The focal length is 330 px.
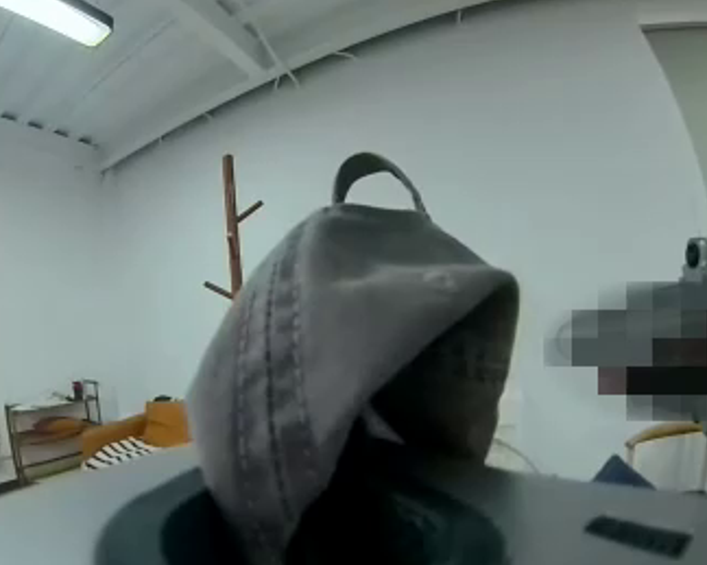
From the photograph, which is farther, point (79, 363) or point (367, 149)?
point (79, 363)

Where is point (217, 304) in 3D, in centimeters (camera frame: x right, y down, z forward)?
(-87.9, 14.7, 200.4)

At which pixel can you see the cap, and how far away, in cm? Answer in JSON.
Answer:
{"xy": [328, 367], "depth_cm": 7.1}

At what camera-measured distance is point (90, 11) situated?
0.82 meters

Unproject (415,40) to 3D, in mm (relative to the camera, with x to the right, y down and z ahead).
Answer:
(408, -1376, 1650)

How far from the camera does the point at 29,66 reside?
3.832ft

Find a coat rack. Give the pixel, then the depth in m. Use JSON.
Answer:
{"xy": [230, 227], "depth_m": 0.841}

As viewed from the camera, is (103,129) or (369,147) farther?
(103,129)

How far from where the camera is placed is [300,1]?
1.43 meters

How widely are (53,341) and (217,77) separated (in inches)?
93.42

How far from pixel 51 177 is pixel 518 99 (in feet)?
10.99

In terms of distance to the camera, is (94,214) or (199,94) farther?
(94,214)

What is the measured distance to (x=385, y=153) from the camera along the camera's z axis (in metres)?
1.69

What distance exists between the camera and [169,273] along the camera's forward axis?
7.071ft

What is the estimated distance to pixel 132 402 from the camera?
2232 mm

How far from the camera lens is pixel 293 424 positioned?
0.225ft

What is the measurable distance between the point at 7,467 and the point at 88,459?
0.75 m

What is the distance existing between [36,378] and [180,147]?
2.15 meters

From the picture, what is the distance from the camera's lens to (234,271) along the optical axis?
0.83 meters
